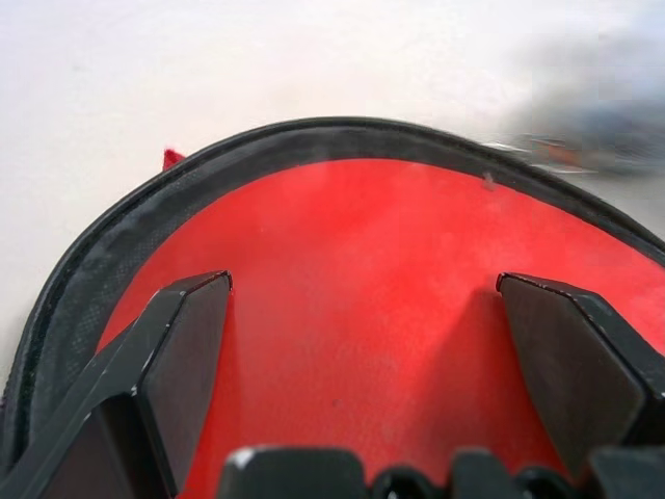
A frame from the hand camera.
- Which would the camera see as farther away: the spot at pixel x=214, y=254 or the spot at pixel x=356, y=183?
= spot at pixel x=356, y=183
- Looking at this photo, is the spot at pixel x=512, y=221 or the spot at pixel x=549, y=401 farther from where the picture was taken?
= spot at pixel x=512, y=221
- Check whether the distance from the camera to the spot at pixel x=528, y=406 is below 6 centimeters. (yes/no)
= no
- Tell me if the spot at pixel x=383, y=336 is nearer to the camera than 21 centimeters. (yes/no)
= yes
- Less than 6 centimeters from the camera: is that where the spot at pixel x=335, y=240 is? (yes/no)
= no
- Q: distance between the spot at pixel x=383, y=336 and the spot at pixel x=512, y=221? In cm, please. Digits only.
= 6.2
